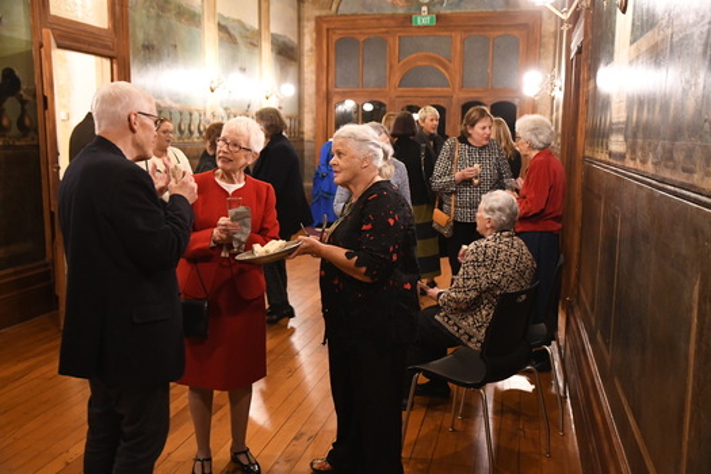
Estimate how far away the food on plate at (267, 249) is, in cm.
306.1
